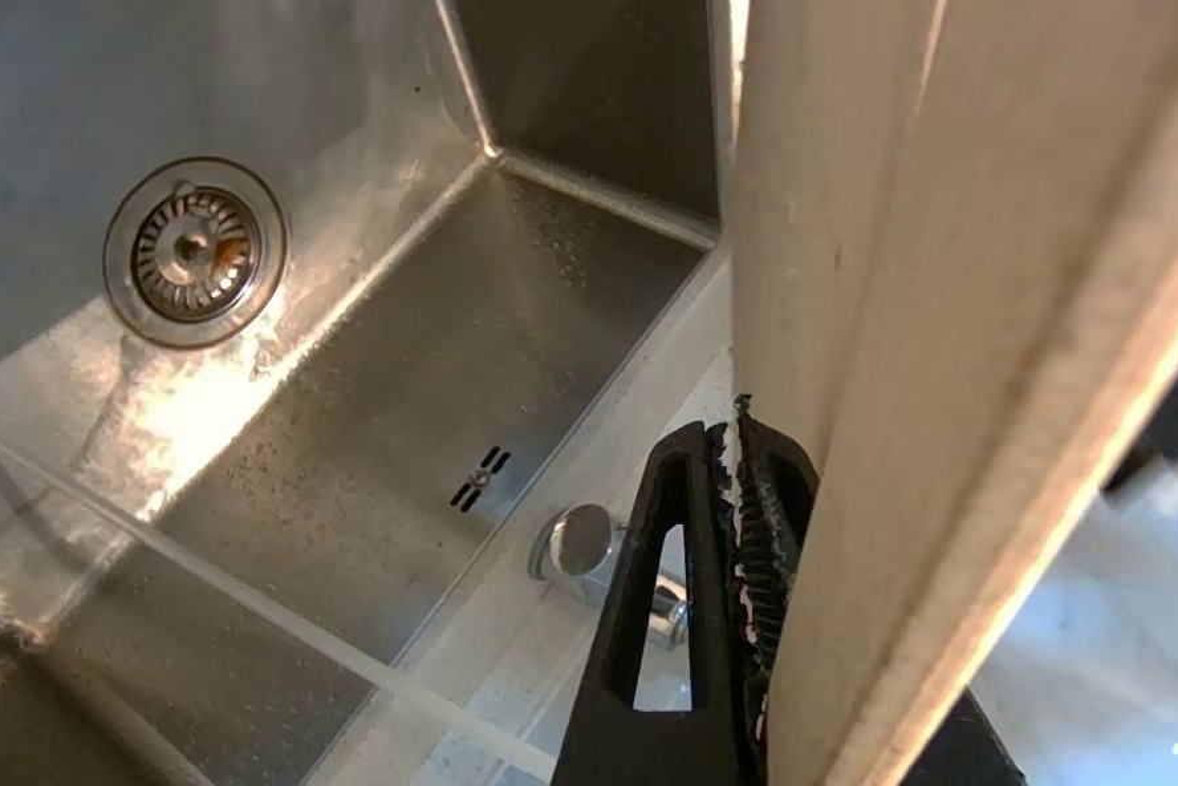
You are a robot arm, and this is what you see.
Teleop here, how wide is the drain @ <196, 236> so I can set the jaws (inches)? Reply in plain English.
Close to 4.3 inches.
